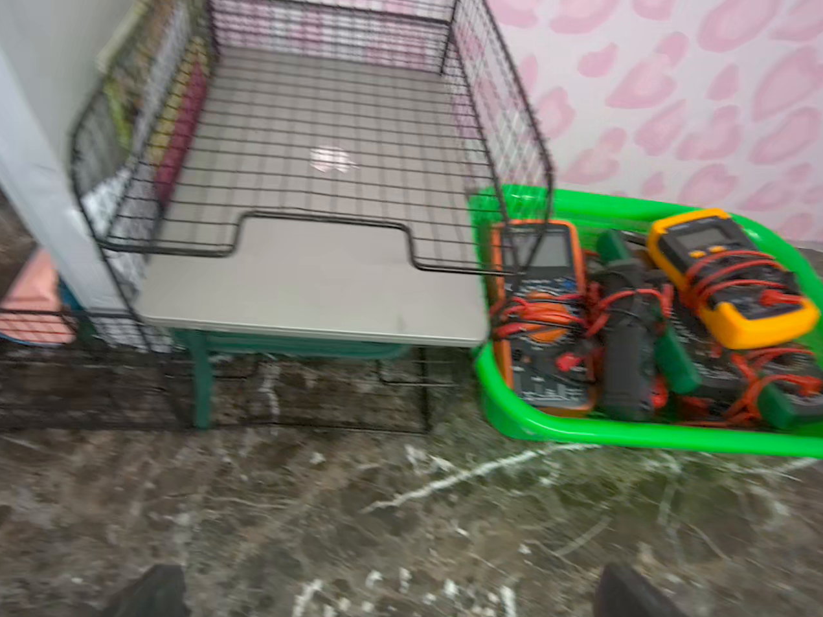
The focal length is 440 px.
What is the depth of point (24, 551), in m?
0.319
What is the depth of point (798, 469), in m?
0.439
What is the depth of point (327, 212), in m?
0.298
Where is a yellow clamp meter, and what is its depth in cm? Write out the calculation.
Pixel: (737, 286)
Edges: (681, 214), (782, 342)
Size in the image = sqrt((782 - 681)^2 + (342 - 214)^2) = 163 px
True size ≈ 13.8 cm
Depth = focal length * true size / size in the image = 440 * 13.8 / 163 = 37.3 cm
